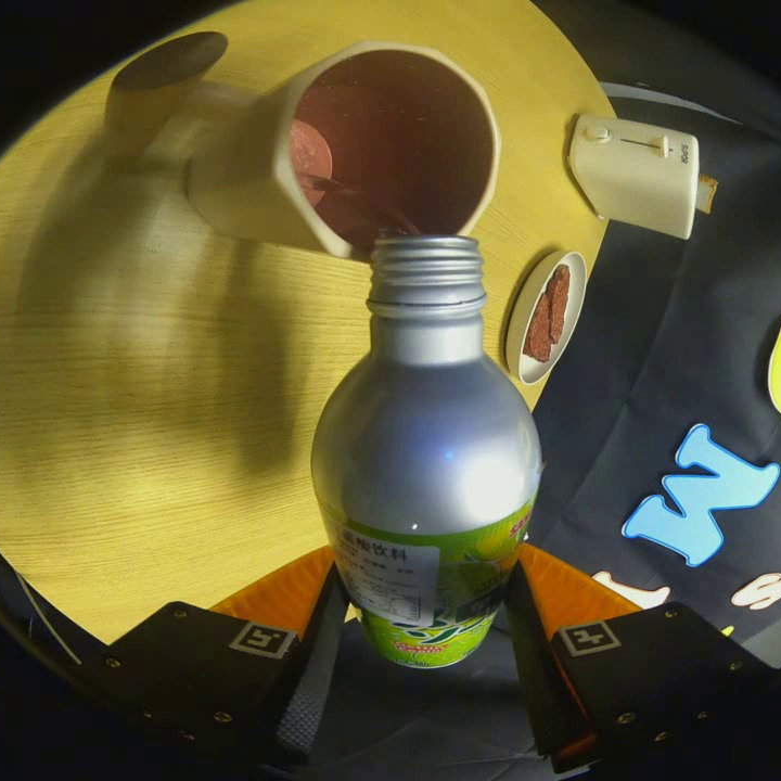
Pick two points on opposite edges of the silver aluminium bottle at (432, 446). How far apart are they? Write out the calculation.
Actual size ≈ 5.9 cm
Edge pixels: (312, 479), (532, 419)
Size in pixels = sqrt((532 - 312)^2 + (479 - 419)^2) = 228 px
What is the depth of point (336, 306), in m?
0.24
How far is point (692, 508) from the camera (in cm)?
57.6
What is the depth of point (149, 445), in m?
0.17
